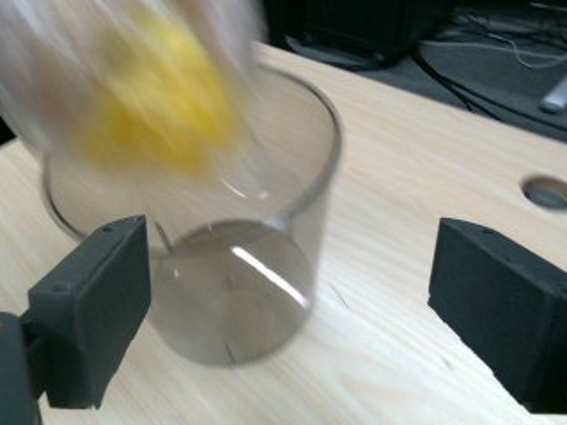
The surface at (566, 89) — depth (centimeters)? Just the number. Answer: 152.3
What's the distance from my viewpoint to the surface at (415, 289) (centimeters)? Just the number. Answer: 31.9
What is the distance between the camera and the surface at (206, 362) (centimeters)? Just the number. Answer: 27.6
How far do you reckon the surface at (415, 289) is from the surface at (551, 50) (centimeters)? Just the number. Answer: 197.7
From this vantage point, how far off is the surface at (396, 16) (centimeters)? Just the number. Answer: 158.8
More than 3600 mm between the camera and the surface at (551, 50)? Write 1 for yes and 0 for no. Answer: 0
